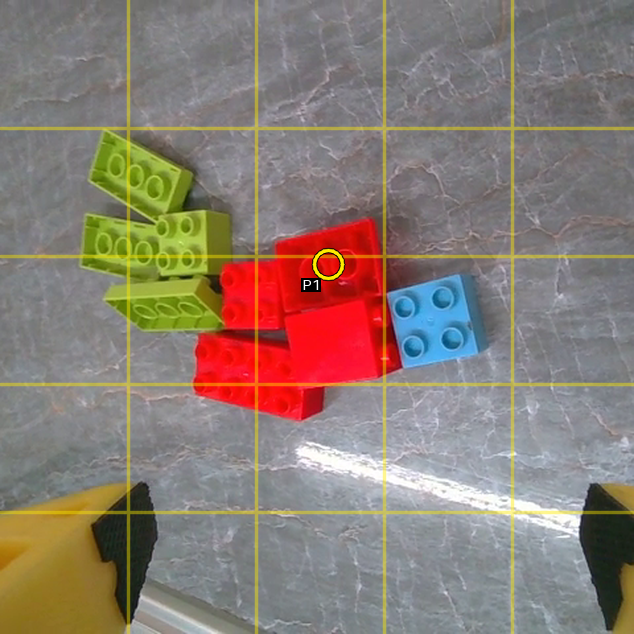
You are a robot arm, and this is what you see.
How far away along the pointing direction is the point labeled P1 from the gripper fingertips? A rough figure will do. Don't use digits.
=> one hundred thirty-eight millimetres
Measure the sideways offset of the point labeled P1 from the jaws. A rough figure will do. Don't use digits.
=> sixteen millimetres left
